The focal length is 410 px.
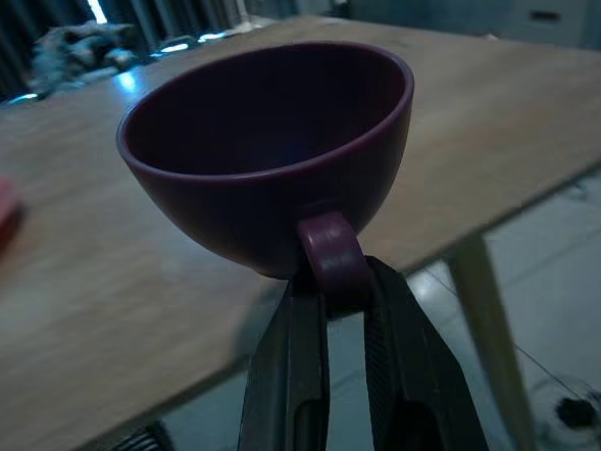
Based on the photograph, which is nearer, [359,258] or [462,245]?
[359,258]

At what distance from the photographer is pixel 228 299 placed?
8.16 inches

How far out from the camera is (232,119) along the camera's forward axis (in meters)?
0.17

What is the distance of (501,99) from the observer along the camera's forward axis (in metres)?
0.33

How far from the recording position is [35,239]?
30.2 cm

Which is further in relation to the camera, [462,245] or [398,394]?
[462,245]

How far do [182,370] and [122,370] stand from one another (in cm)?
3.0

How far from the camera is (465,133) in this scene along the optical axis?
0.29 meters

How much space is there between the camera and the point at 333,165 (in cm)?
9.0

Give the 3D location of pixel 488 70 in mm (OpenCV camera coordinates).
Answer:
(174, -143, 382)

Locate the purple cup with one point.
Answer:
(268, 153)

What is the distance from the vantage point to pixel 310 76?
0.516 feet

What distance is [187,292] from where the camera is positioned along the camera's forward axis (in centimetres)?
21.8

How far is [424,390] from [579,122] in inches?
10.81

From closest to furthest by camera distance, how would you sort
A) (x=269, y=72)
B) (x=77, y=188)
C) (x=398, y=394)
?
(x=398, y=394)
(x=269, y=72)
(x=77, y=188)

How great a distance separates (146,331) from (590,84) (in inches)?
13.86

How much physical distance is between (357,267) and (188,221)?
0.149 ft

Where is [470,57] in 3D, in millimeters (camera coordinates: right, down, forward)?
(174, -171, 421)
